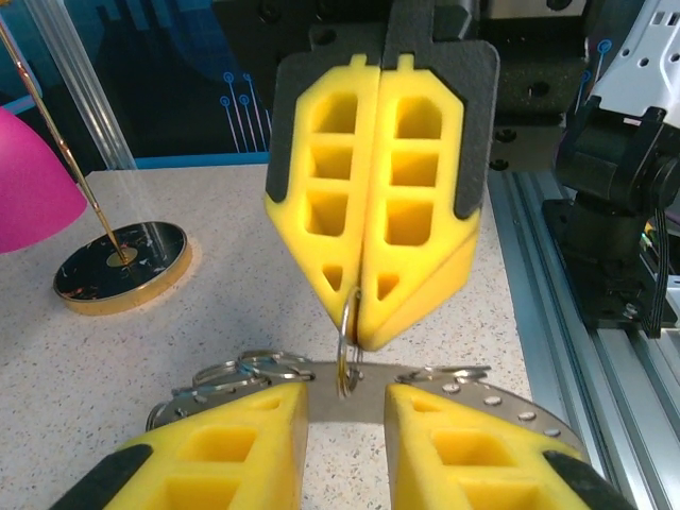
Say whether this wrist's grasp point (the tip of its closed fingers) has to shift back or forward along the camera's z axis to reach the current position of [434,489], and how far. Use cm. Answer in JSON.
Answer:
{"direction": "back", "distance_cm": 3.7}

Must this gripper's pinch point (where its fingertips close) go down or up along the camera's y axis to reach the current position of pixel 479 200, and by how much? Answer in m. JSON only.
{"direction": "up", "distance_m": 0.046}

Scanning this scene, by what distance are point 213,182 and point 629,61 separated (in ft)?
1.837

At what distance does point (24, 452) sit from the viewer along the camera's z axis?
32.4cm

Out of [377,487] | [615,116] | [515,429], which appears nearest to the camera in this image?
[515,429]

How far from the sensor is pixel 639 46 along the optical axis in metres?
0.307

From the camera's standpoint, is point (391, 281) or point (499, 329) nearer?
point (391, 281)

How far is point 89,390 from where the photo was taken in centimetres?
36.4

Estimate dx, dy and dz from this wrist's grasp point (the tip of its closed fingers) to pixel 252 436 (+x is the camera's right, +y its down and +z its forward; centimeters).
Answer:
(-1.7, -0.3, -2.1)

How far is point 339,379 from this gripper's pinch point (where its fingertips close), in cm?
0.6

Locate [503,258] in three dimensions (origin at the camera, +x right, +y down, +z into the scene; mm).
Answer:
(173, 5, 438)

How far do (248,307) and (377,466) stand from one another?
0.208m

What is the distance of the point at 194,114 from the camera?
75.2 cm

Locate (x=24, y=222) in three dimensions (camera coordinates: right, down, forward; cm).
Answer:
(-22.6, -2.3, 29.3)

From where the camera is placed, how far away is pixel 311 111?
0.098 meters

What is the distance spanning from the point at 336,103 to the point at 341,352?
0.058 m

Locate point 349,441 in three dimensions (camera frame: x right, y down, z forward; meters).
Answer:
(0.007, 0.135, 0.298)

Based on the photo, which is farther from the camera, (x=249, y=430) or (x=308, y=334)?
(x=308, y=334)

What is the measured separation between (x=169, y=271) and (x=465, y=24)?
0.440 meters

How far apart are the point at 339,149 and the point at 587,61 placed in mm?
74

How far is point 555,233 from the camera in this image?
0.450 meters

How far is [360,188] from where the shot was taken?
0.094 m

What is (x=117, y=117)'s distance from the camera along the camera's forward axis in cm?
78.4

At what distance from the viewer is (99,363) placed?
388 millimetres

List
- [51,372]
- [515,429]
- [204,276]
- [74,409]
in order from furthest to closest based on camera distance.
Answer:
[204,276], [51,372], [74,409], [515,429]

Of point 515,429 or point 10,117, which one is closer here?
point 515,429

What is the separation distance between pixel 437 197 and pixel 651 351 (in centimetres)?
33.9
